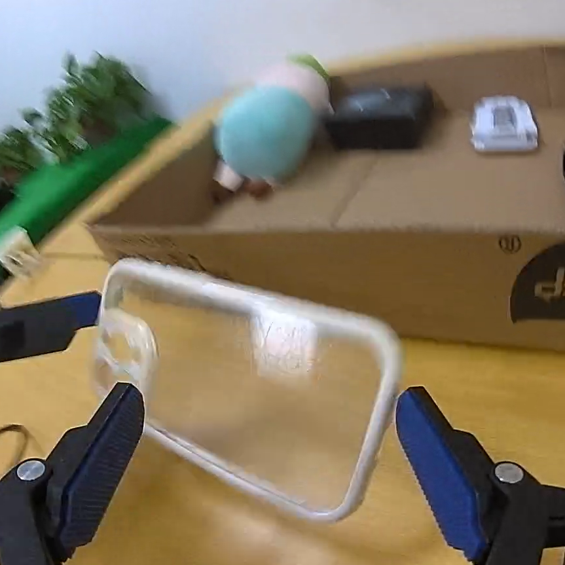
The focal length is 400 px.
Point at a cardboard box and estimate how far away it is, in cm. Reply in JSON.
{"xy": [445, 239], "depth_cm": 15.2}
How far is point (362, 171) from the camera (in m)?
0.386
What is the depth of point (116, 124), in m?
1.207
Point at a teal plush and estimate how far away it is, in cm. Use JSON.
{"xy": [263, 133], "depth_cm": 37.9}
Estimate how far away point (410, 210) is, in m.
0.308
